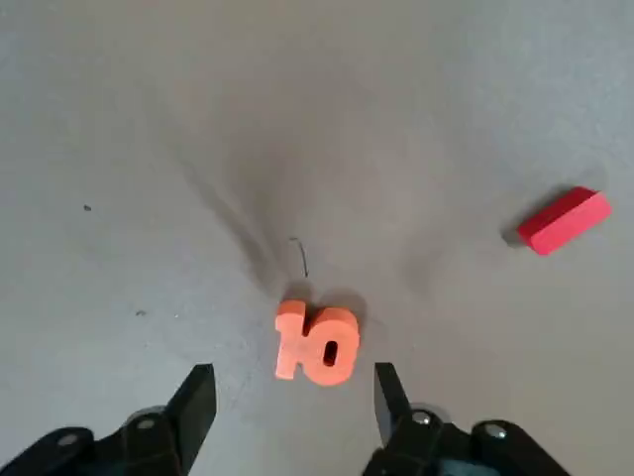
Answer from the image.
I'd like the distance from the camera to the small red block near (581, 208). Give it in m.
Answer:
0.15 m
